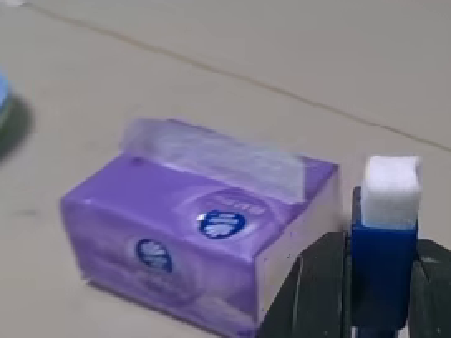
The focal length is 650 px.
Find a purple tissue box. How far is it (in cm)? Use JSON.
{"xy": [196, 247], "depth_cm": 31.6}
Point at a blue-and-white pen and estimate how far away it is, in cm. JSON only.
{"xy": [385, 222], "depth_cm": 11.9}
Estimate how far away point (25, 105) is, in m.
0.572
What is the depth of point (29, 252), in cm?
40.9
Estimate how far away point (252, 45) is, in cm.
67.0
